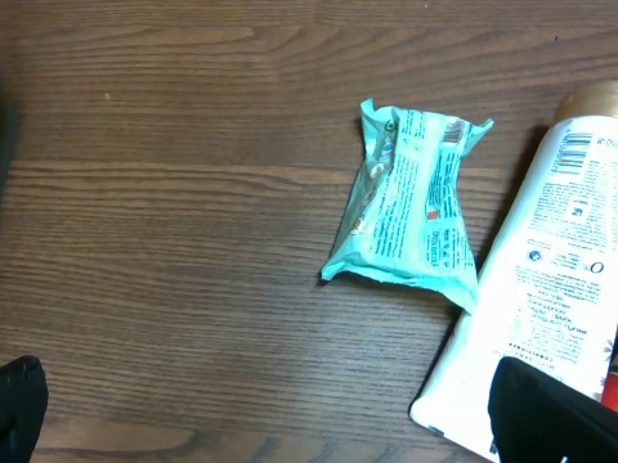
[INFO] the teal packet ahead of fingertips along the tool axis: 14 cm
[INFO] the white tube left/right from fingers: right 15 cm
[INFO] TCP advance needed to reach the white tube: 11 cm
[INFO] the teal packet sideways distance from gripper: right 8 cm
